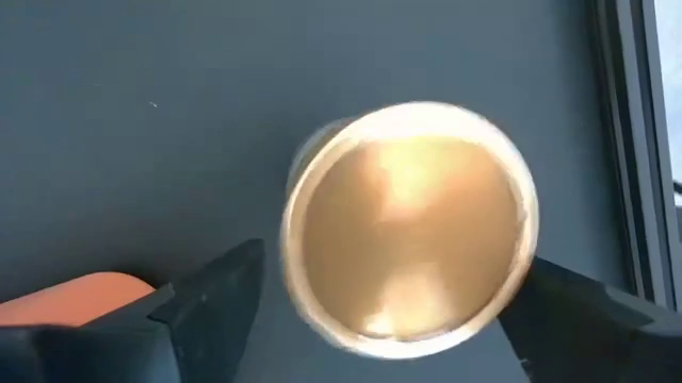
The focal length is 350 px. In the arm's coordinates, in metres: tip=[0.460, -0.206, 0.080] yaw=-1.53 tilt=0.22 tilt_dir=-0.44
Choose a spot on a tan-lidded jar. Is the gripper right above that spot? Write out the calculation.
Tan-lidded jar: at (408, 239)
Spot straight below the gripper: (375, 251)
Offset right in the image ≈ 0.002 m
Offset up in the image ≈ 0.012 m
Image right, in the arm's axes = (cos(yaw), sin(yaw)) = (cos(-1.53), sin(-1.53)) = (0.041, -0.999)
Image up, in the arm's axes = (-sin(yaw), cos(yaw)) = (0.999, 0.041)
Move = offset right × image right + offset up × image up = 0.002 × (0.041, -0.999) + 0.012 × (0.999, 0.041) = (0.012, -0.002) m
Target = tip + move = (0.460, -0.206) + (0.012, -0.002) = (0.472, -0.208) m
Distance to move = √(0.012² + (-0.002)²) = 0.012 m
Lined up (within 0.02 m)? 0.012 < 0.02, so yes
